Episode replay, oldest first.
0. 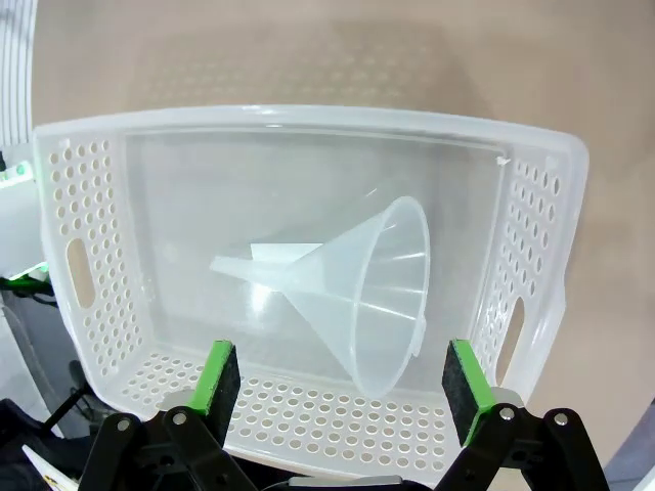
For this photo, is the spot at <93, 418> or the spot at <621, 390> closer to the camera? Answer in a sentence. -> Of the two, the spot at <93, 418> and the spot at <621, 390>, the one nearest the camera is the spot at <621, 390>.
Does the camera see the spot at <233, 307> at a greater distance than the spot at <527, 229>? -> Yes
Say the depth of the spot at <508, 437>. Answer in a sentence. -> In this image, the depth of the spot at <508, 437> is roughly 3.2 inches.
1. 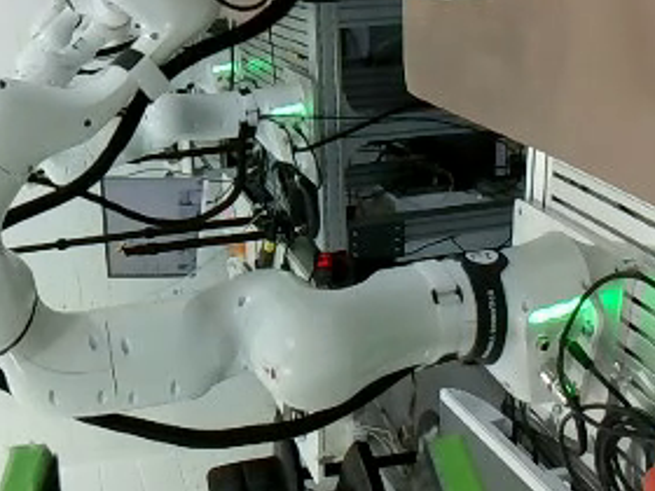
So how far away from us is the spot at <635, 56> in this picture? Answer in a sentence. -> The camera's distance to the spot at <635, 56> comes out to 23.8 inches.
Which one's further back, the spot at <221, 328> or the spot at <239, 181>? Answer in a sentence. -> Checking the spot at <221, 328> against the spot at <239, 181>, the farther from the camera turns out to be the spot at <239, 181>.
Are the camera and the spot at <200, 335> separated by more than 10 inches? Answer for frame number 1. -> Yes
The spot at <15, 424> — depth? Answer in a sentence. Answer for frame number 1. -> The camera's distance to the spot at <15, 424> comes out to 156.7 inches.
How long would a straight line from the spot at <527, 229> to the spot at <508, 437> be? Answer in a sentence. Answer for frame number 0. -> A straight line from the spot at <527, 229> to the spot at <508, 437> would be 4.3 inches long.
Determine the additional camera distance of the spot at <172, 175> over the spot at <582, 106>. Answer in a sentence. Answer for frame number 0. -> From the camera, the spot at <172, 175> is more distant than the spot at <582, 106> by 2.8 inches.
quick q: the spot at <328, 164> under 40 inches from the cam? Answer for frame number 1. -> No
